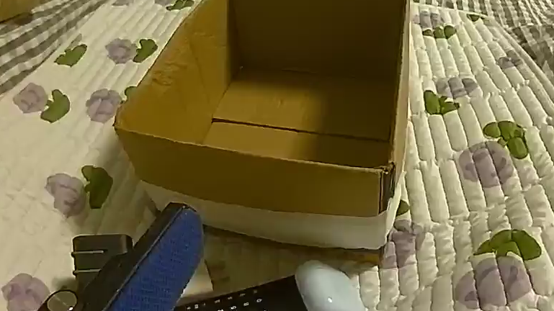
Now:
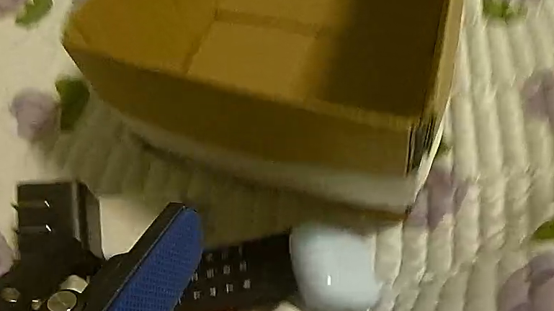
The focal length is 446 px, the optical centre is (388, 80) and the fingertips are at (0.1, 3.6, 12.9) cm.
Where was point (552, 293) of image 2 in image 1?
[492, 281]
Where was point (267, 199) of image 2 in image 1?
[270, 251]
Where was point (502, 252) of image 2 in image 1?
[454, 268]
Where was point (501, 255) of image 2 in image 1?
[454, 270]
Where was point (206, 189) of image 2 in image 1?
[219, 249]
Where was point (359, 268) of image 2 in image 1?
[350, 296]
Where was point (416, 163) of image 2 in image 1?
[385, 205]
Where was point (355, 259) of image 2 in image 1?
[346, 288]
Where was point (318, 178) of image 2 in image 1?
[310, 226]
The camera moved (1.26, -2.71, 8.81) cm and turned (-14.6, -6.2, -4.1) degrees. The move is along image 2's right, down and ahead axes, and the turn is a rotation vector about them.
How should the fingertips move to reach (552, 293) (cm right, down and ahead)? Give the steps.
In image 1: (492, 281)
Lens distortion: large, but it mostly cancels out here
Corrected for the turn = (492, 281) rotated by (14.6, 6.2, 4.1) degrees = (524, 168)
Shift in y = 168 − 293 = -125 px
Pixels from centre = 168 − 80 = 88 px
Depth = (focal length × move down − pixels from centre × move ahead) / shift = (446 × (-2.71) − 88 × 8.81) / (-125) = (-1208.66 − 775.28) / (-125) = -1983.94 / (-125) = 15.9 cm
Right of the camera ≈ 6.7 cm
Down from the camera ≈ 8.8 cm
From the fingertips = (right, down, depth) − fingertips = (6.7, 8.8, 15.9) − (0.1, 3.6, 12.9) = (6.6, 5.2, 3.0) cm
Is that point where the fingertips would close? no
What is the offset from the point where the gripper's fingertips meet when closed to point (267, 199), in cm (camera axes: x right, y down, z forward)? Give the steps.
In image 1: (270, 251)
Lens distortion: too large to triangulate
Depth by eye ≈ 25.1 cm
Right of the camera ≈ -7.1 cm
Down from the camera ≈ 7.0 cm
From the fingertips = (right, down, depth) − fingertips = (-7.1, 7.0, 25.1) − (0.1, 3.6, 12.9) = (-7.2, 3.4, 12.2) cm
Is that point where the fingertips would close? no
